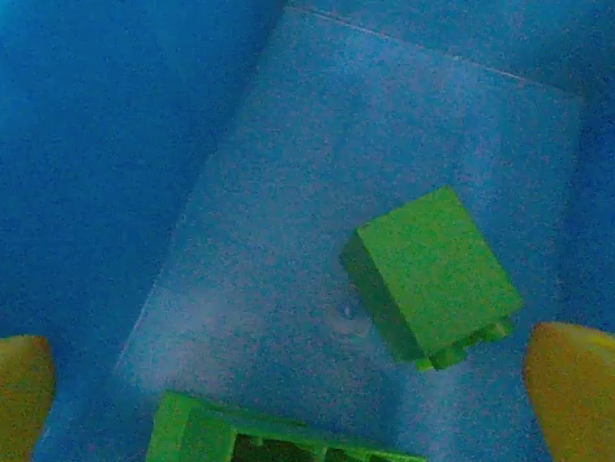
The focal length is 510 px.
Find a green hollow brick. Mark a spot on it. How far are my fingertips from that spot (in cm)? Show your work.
Where the fingertips would meet: at (279, 352), depth ~ 9.3 cm
Green hollow brick: at (439, 295), depth ~ 13.9 cm
Ahead = object depth - fingertip depth = 13.9 - 9.3 = 4.6 cm
Right of the fingertips ~ 4.5 cm
Down from the fingertips ~ 0.2 cm
Distance = sqrt(ahead**2 + right**2 + down**2) = sqrt(4.6**2 + 4.5**2 + 0.2**2) = 6.4 cm
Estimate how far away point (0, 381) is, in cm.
8.0
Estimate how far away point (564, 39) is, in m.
0.18
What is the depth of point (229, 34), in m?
0.17
